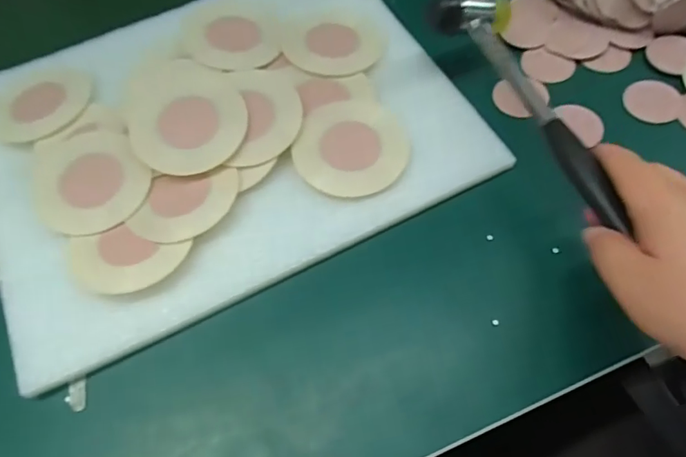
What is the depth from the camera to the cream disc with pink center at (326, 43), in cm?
43.3
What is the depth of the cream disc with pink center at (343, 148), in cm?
38.3
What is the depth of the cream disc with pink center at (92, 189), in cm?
37.7
